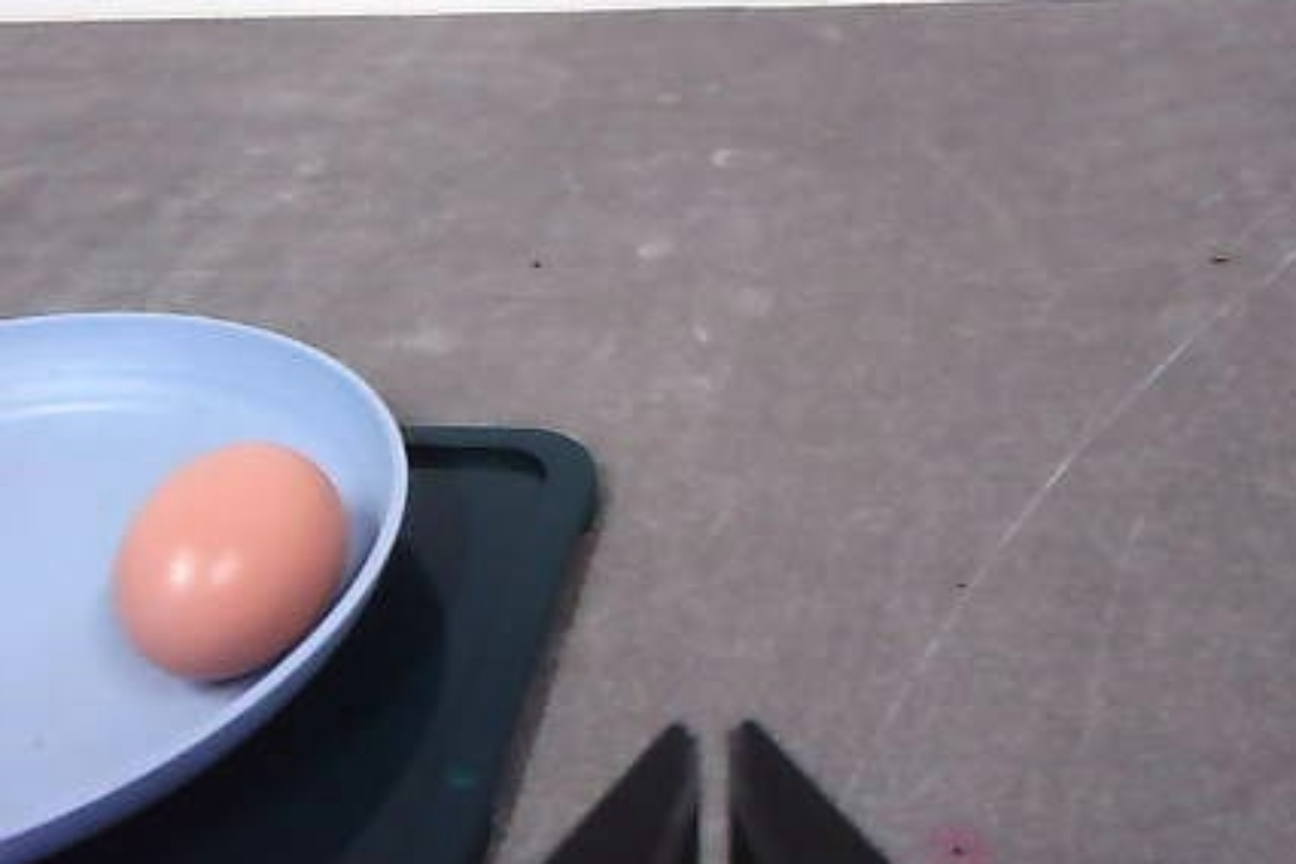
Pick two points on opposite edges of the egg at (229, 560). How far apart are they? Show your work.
Actual span ≈ 5.1 cm
Endpoints: (139, 651), (320, 470)
Apparent span = √((320 − 139)² + (651 − 470)²) = 256 px
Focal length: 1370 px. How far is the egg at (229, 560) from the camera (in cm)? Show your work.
Distance = focal length × actual span / apparent span = 1370 × 5.1 / 256 = 27.3 cm
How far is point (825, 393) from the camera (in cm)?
39.3
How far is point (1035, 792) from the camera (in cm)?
26.8
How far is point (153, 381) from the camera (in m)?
0.379
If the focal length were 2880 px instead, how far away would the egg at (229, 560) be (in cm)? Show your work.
Distance = focal length × actual span / apparent span = 2880 × 5.1 / 256 = 57.4 cm
